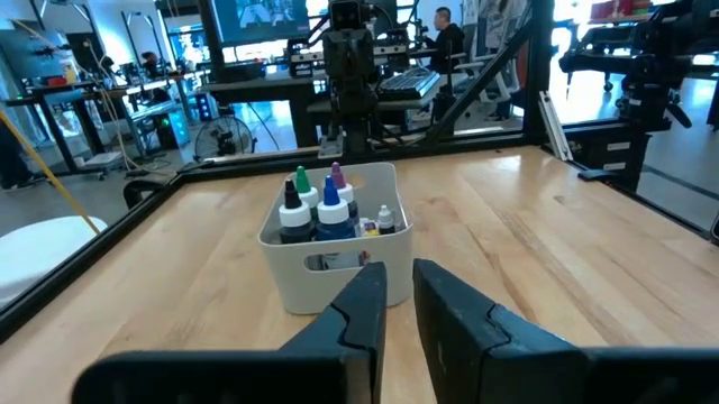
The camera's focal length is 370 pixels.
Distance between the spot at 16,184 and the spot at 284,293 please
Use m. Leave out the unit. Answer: 4.73
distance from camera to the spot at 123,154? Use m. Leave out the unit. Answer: 3.65
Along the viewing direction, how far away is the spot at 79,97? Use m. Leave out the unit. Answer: 3.45
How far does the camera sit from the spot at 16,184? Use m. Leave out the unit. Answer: 3.61
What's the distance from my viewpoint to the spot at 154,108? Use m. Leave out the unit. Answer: 3.82
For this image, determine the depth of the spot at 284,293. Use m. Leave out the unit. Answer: 0.33
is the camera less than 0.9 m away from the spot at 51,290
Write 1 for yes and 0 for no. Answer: 1
